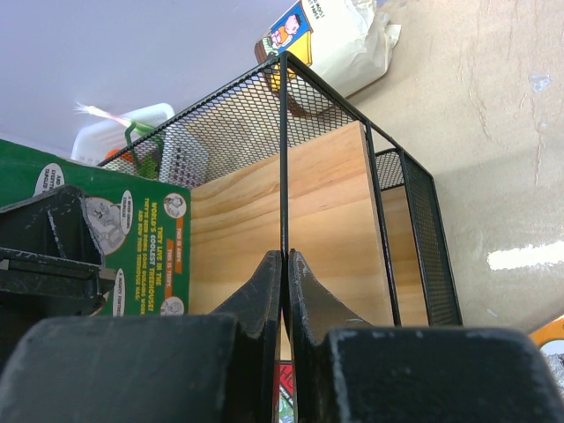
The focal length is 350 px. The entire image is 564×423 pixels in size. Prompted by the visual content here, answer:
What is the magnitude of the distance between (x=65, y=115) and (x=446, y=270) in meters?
0.664

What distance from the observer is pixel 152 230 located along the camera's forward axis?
281 mm

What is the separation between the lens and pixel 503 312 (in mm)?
301

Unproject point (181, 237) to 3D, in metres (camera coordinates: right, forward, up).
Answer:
(-0.095, 0.304, -0.018)

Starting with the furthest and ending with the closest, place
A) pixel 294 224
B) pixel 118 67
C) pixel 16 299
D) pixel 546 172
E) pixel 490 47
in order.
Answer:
pixel 118 67 > pixel 490 47 > pixel 546 172 > pixel 294 224 > pixel 16 299

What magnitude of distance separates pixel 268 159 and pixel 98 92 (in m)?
0.448

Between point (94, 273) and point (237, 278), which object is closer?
point (94, 273)

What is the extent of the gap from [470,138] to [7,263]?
1.219 feet

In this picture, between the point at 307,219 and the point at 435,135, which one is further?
the point at 435,135

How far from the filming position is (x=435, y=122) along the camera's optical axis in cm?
36.4

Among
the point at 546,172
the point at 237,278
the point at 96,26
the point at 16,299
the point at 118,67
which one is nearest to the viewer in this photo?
the point at 16,299

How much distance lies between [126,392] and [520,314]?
1.133ft

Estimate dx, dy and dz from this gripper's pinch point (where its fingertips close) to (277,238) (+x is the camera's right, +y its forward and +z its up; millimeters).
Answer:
(-7, 104, 2)

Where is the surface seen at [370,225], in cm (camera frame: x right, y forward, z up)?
(4.9, 21.0, -0.5)

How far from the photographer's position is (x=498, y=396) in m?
0.029

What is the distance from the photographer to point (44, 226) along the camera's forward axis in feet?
0.644

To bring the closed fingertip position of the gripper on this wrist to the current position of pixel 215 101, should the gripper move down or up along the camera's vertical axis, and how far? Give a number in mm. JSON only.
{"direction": "up", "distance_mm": 86}

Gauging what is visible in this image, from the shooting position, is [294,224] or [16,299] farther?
[294,224]

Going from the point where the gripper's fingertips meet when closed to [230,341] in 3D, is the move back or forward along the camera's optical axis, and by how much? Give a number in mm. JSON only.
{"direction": "back", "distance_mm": 115}

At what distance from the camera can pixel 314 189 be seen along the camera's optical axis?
0.787ft

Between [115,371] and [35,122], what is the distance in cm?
77.1

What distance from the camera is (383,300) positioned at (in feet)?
0.647

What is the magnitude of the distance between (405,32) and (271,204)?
291 millimetres

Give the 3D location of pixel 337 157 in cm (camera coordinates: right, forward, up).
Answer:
(3.3, 23.2, 4.0)

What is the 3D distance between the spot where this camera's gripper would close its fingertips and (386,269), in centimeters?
8.2

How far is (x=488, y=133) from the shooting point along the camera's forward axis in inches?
13.05

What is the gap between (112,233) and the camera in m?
0.252
